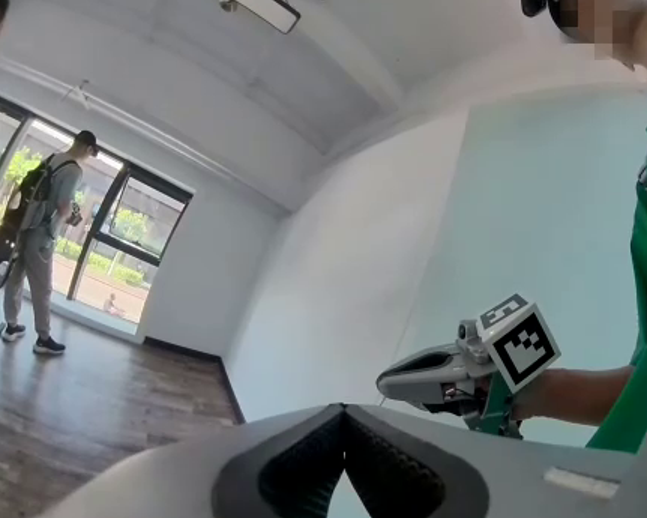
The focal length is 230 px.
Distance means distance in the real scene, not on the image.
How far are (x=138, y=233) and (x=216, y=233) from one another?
930mm

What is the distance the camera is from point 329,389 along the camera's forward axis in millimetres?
923

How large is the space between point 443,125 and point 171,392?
8.995 feet

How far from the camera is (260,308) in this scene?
208.5 centimetres

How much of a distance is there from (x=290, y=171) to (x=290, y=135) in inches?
18.76

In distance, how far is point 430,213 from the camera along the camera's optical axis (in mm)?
951

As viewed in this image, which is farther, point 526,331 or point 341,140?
point 341,140

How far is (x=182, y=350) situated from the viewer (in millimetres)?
2243

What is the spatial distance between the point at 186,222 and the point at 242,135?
114.6 cm

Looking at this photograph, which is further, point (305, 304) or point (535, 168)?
point (305, 304)

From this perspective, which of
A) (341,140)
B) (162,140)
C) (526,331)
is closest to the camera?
(526,331)

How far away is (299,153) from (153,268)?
218.0 cm

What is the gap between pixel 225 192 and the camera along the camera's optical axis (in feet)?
8.33

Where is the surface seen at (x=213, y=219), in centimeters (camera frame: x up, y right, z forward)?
(45.8, -122.7, 247.5)

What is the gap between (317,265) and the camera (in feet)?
5.13

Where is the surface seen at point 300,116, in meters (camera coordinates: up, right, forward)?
(1.815, -0.307, 2.723)

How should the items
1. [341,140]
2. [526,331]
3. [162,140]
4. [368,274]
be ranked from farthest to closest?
[341,140] > [162,140] > [368,274] > [526,331]

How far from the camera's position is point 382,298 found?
940mm

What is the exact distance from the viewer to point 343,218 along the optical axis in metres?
1.58

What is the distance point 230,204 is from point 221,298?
3.493ft

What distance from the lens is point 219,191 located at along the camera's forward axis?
2504mm

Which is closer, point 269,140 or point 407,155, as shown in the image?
point 407,155

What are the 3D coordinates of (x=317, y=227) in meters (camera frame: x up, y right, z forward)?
(0.260, -0.050, 1.876)
